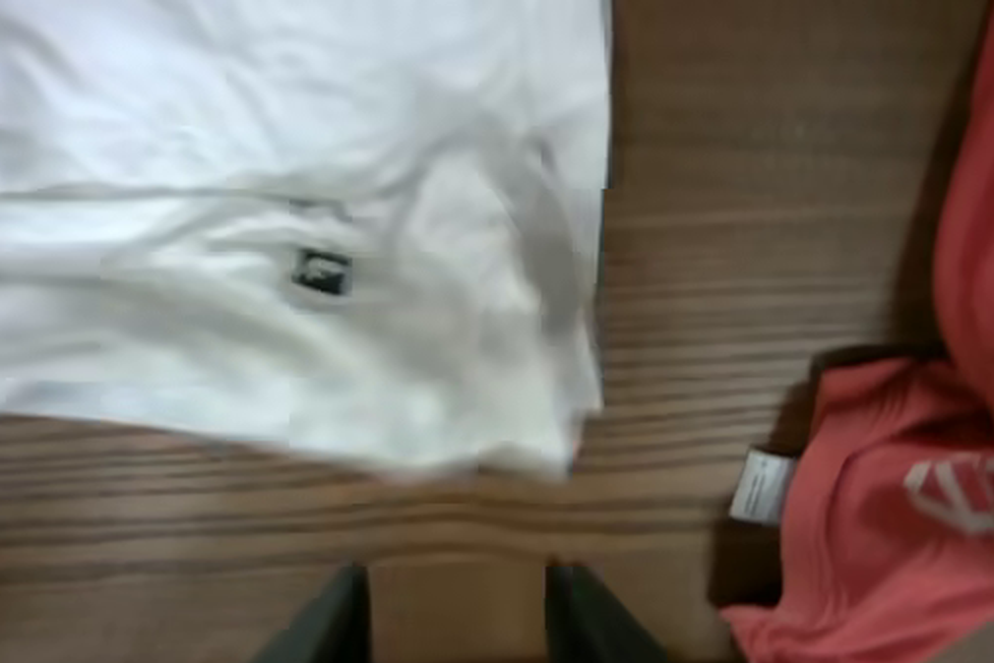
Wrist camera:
Are the gripper fingertips closer than 100 millimeters to the white cloth at column 117, row 150? Reply YES or NO.
NO
how far to the red T-shirt at column 947, row 502 from the fingertips
I need it in millimeters.
253 millimeters
left shift needed to align gripper with the white care label at column 768, row 469? Reply YES or NO.
NO
